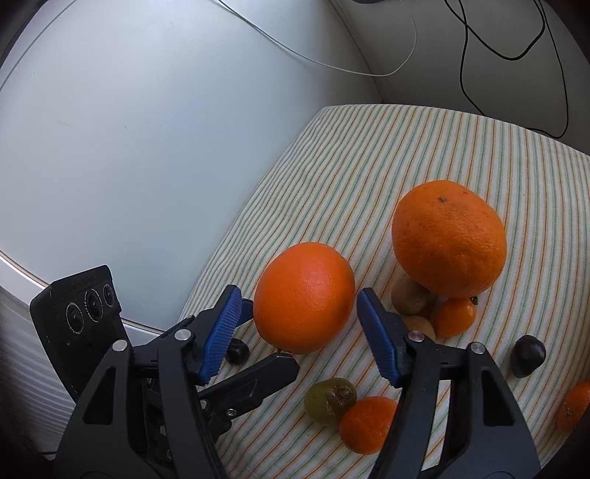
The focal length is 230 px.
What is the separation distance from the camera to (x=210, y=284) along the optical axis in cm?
26.1

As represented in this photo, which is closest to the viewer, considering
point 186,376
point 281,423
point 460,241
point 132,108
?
point 186,376

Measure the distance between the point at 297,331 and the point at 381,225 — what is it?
107 mm

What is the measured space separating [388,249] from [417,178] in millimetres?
70

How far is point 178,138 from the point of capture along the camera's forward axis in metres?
0.22

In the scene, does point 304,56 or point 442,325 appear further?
point 304,56

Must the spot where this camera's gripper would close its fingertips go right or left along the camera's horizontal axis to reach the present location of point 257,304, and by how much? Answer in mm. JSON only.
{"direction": "left", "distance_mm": 26}

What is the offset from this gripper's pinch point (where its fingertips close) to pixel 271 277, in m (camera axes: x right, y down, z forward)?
(-0.016, -0.010, 0.008)

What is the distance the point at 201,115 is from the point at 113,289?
207 mm

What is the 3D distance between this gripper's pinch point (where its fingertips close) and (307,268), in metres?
0.02

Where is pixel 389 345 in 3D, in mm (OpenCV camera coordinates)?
(33, 40, 70)

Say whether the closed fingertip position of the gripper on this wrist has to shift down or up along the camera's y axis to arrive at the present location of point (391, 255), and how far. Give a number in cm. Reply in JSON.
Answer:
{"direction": "up", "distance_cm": 2.0}

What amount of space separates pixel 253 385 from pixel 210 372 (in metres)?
0.03

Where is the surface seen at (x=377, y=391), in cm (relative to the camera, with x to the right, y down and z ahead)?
(5.3, 10.3, 11.6)

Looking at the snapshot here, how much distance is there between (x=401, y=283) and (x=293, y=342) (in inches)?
2.95

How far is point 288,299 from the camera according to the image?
0.12 m

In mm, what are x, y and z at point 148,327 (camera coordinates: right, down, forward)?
(-209, 133, 251)

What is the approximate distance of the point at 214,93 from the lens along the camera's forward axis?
22.3 centimetres

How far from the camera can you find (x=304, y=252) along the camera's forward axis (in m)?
0.14

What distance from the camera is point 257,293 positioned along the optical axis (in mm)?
143

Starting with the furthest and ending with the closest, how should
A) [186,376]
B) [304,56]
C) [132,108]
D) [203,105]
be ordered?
1. [304,56]
2. [203,105]
3. [132,108]
4. [186,376]

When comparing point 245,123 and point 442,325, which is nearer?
point 442,325

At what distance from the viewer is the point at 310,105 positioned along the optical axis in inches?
12.58

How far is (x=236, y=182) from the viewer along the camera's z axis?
0.938 ft

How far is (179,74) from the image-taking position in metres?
0.19

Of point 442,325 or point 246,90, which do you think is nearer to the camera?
point 442,325

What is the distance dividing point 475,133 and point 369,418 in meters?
0.24
